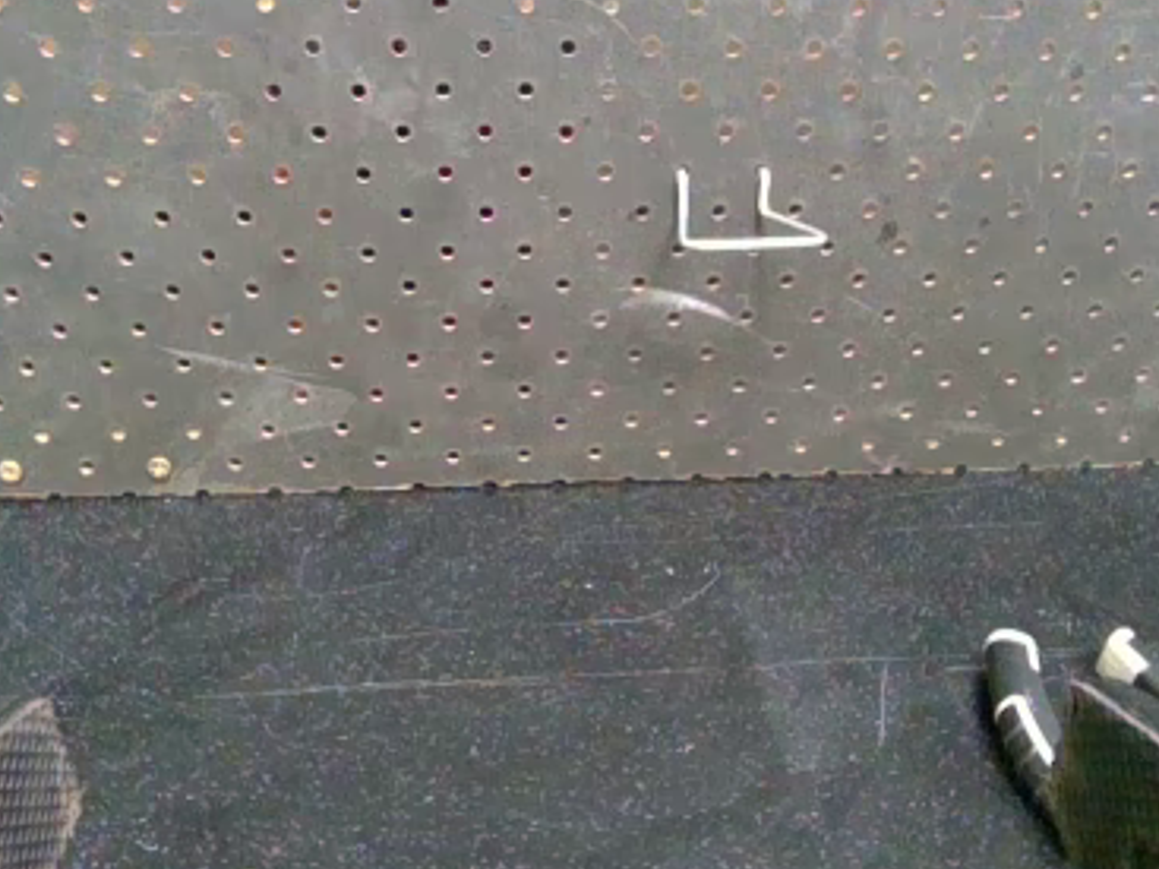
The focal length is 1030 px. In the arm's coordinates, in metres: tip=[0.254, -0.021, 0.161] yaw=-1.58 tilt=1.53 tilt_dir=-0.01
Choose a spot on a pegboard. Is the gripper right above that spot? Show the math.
Pegboard: pixel (121, 156)
Where the gripper would land: below the picture
Offset right in the picture ≈ -0.143 m
Offset up in the picture ≈ 0.237 m
Picture right, in the arm's axes = (cos(yaw), sin(yaw)) = (cos(-1.58), sin(-1.58)) = (-0.009, -1.000)
Picture up, in the arm's axes = (-sin(yaw), cos(yaw)) = (1.000, -0.009)
Move = offset right × picture right + offset up × picture up = -0.143 × (-0.009, -1.000) + 0.237 × (1.000, -0.009) = (0.238, 0.141) m
Goal = tip + move = (0.254, -0.021) + (0.238, 0.141) = (0.492, 0.120) m
Distance to move = √(0.238² + 0.141²) = 0.277 m
Lined up (within 0.02 m)? 0.277 ≥ 0.02, so no
